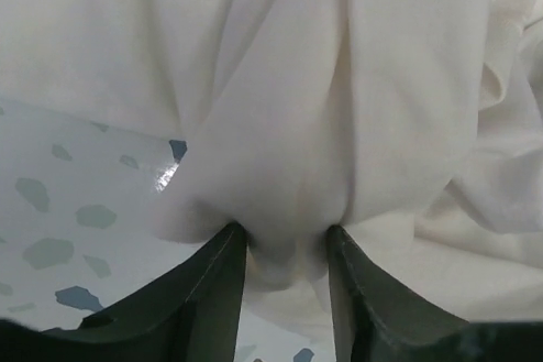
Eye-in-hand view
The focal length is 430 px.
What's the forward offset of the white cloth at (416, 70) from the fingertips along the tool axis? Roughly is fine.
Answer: 0.04 m
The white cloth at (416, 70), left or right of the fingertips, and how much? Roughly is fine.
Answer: 0.04 m to the right
